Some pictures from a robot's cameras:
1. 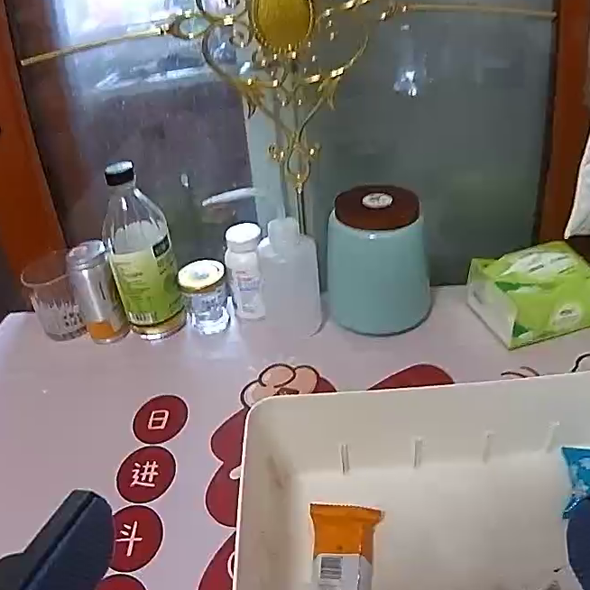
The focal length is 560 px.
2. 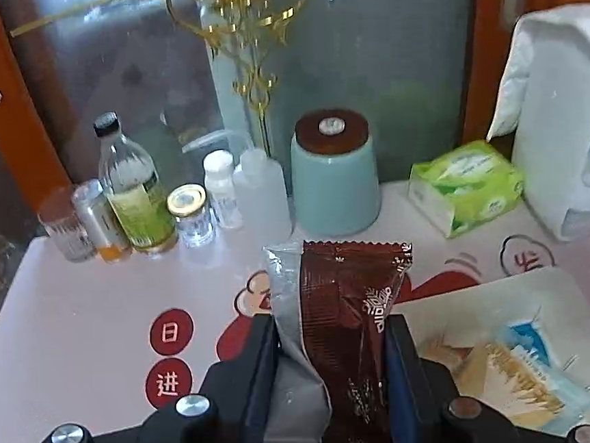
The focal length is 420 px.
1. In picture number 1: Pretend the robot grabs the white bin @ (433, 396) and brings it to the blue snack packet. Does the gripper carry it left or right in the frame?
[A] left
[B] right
[B]
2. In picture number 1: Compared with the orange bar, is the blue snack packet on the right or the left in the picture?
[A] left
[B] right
[B]
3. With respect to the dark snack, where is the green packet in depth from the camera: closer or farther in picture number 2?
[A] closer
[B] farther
[B]
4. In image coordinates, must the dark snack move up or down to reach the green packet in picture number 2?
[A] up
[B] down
[A]
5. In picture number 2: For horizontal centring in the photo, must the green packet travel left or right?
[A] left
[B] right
[A]
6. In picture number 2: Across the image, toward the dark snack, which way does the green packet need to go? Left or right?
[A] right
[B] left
[B]
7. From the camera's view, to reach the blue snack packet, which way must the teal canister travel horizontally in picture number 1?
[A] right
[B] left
[A]
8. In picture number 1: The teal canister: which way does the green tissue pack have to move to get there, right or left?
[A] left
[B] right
[A]
